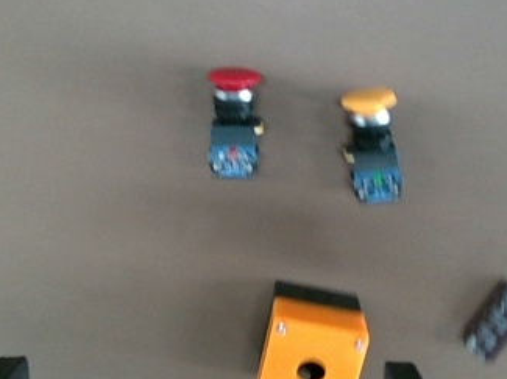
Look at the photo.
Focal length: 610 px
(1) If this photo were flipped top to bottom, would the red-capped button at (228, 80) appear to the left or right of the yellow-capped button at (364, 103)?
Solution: left
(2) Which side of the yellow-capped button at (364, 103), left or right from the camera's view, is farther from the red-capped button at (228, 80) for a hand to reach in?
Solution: right
